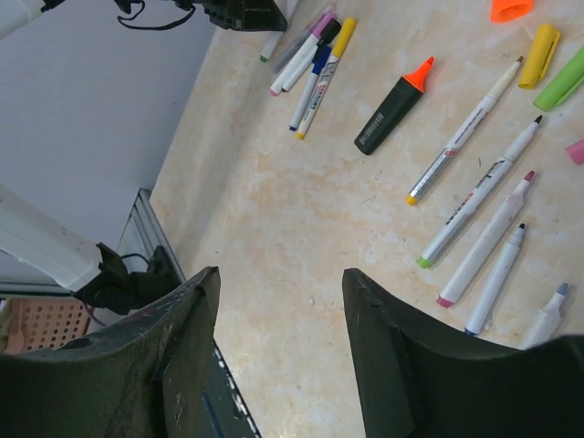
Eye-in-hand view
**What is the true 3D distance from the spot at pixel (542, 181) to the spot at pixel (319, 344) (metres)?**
approx. 0.24 m

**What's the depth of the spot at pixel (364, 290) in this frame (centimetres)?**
approx. 11 cm

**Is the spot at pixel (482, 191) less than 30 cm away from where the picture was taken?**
yes

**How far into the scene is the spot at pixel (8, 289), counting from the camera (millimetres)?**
approx. 770 mm

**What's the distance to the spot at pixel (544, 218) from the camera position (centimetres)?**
approx. 23 cm

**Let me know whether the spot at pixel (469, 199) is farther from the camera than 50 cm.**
no

